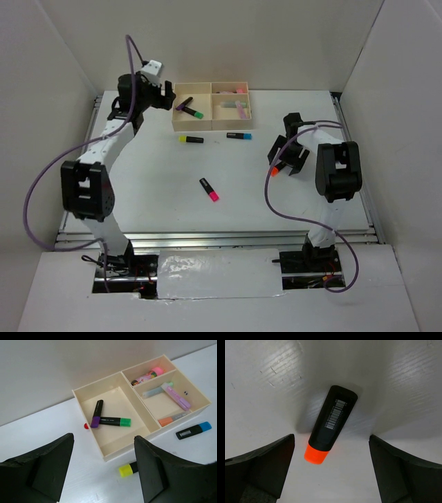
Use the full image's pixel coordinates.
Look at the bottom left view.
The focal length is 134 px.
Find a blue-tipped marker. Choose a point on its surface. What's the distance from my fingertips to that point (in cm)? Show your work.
Where the fingertips would meet: pixel (103, 437), depth: about 14.9 cm
Blue-tipped marker: pixel (193, 431), depth: about 39.2 cm
Ahead = object depth - fingertip depth = 39.2 - 14.9 = 24.3 cm
Right of the fingertips: about 25.8 cm
Down from the fingertips: about 0.8 cm
Straight-line distance = sqrt(ahead^2 + right^2 + down^2) = sqrt(24.3^2 + 25.8^2 + 0.8^2) = 35.5 cm
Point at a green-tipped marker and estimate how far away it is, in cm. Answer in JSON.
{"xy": [113, 421], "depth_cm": 41.0}
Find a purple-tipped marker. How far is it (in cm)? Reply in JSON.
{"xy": [96, 413], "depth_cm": 41.8}
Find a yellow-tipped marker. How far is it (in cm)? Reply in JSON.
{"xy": [129, 468], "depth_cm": 35.2}
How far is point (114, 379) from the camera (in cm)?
43.8
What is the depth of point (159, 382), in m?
0.438
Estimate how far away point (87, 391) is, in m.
0.428
